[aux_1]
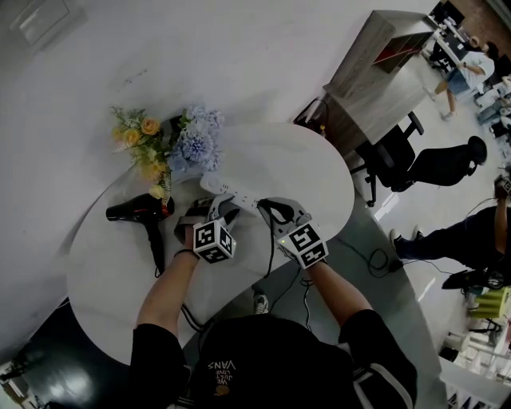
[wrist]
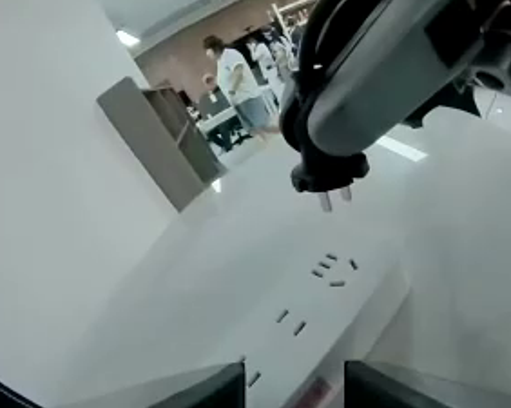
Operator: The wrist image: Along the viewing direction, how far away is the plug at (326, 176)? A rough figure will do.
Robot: I'd say 11 centimetres.
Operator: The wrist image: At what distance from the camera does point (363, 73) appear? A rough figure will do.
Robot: Somewhere near 8 centimetres.
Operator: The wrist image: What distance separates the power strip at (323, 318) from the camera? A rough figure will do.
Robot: Somewhere near 12 centimetres.
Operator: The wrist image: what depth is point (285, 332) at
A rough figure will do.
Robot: 13 centimetres or so.
